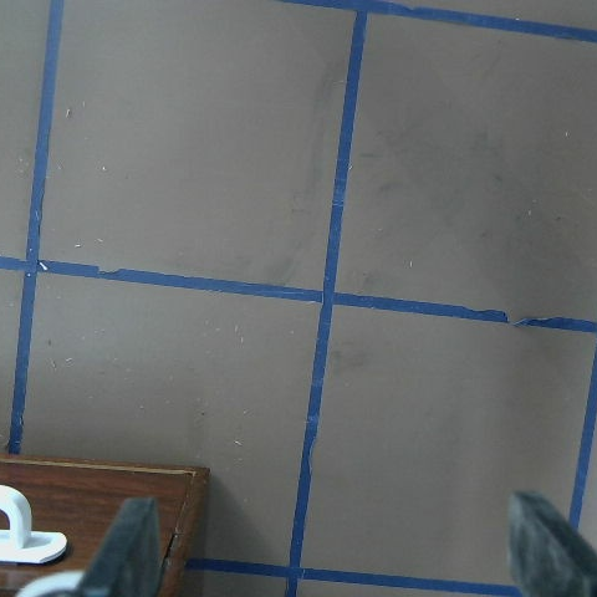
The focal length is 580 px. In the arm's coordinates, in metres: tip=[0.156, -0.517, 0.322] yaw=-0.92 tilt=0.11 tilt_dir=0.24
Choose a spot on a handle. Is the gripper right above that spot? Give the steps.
Handle: at (3, 498)
Where the gripper would land: (287, 368)
Gap right in the image ≈ -0.181 m
Gap up in the image ≈ -0.061 m
Image right, in the arm's axes = (cos(yaw), sin(yaw)) = (cos(-0.92), sin(-0.92)) = (0.606, -0.796)
Image up, in the arm's axes = (-sin(yaw), cos(yaw)) = (0.796, 0.606)
Move = gap right * image right + gap up * image up = -0.181 * (0.606, -0.796) + (-0.061) * (0.796, 0.606) = (-0.158, 0.107) m
Target = tip + move = (0.156, -0.517) + (-0.158, 0.107) = (-0.002, -0.410) m
Length of the move = sqrt((-0.158)^2 + 0.107^2) = 0.191 m
Lined up (within 0.02 m)? 0.191 >= 0.02, so no
